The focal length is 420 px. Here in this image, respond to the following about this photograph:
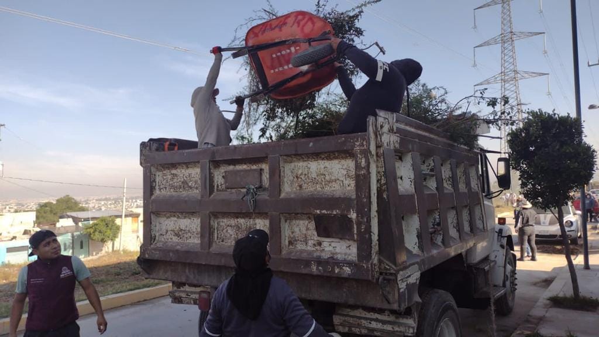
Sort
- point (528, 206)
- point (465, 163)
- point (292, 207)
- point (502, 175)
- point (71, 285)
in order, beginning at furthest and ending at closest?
point (528, 206) > point (502, 175) > point (465, 163) > point (71, 285) > point (292, 207)

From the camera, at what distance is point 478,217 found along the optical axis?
4359 mm

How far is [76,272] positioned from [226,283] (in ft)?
5.97

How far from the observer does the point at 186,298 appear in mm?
3473

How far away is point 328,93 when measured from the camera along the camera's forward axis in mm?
4691

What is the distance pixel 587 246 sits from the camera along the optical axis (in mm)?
8023

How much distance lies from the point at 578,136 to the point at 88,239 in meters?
34.7

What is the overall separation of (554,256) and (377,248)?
1144 cm

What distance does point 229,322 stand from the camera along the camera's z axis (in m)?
2.15

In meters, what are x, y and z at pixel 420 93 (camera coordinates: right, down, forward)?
(1.35, -0.83, 4.73)

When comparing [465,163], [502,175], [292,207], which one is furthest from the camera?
[502,175]

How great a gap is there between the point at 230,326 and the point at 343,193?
993 millimetres

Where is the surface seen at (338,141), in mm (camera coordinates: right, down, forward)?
(237, -162, 2592)

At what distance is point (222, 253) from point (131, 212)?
190 feet

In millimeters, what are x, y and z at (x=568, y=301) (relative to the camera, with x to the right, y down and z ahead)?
(3789, 1872, 5977)

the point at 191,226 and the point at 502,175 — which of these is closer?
the point at 191,226

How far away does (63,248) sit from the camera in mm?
29844

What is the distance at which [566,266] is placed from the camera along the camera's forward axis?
929 centimetres

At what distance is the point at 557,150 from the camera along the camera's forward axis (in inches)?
228

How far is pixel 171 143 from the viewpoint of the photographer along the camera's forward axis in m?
3.88

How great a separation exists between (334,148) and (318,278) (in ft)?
2.73

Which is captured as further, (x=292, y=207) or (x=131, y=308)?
(x=131, y=308)

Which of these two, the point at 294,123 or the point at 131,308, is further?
the point at 131,308
